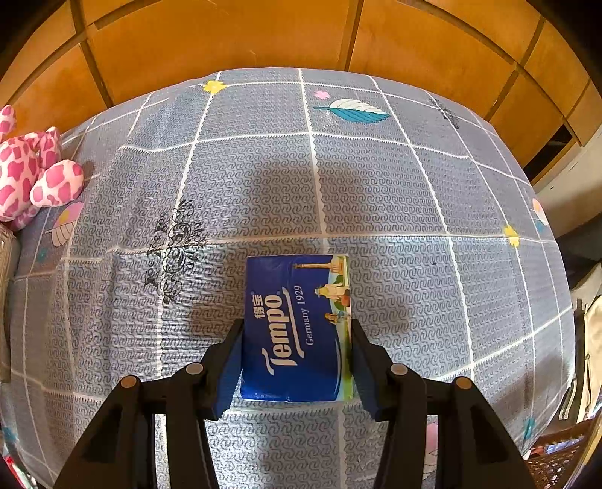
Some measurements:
Operator: Which of the grey checked bedsheet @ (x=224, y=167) and the blue Tempo tissue pack is at the front, depth-wise?
1) the blue Tempo tissue pack
2) the grey checked bedsheet
Robot: 1
Operator: Tell me if the blue Tempo tissue pack would slide into a 6 centimetres opening without touching the sides.
1) Yes
2) No
Robot: 1
Operator: How long would a straight line from the grey checked bedsheet @ (x=224, y=167) to the blue Tempo tissue pack @ (x=297, y=301) be?
1) 12 centimetres
2) 41 centimetres
3) 18 centimetres
4) 28 centimetres
Robot: 1
